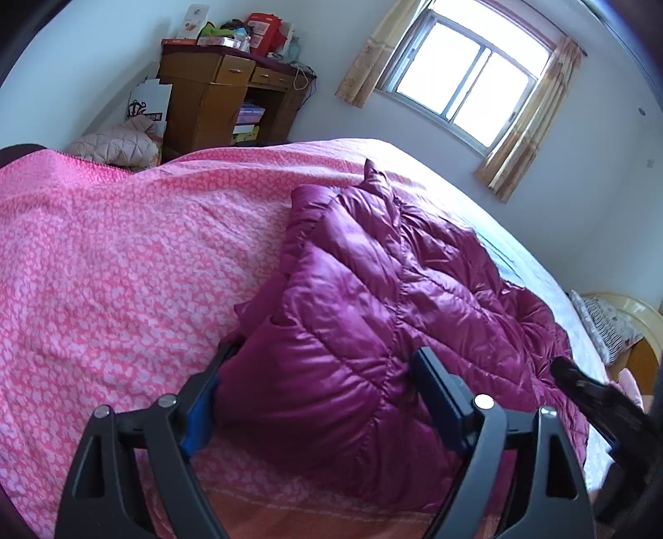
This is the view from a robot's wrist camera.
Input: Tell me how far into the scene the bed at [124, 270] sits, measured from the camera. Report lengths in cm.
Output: 10.2 cm
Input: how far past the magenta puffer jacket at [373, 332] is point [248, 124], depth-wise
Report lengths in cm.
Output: 130.6 cm
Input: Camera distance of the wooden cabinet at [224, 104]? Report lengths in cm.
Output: 104.9 cm
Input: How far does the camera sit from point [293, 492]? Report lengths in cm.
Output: 7.8 cm
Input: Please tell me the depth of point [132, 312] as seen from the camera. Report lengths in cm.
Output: 9.2 cm
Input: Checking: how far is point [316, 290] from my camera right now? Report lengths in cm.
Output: 9.9 cm
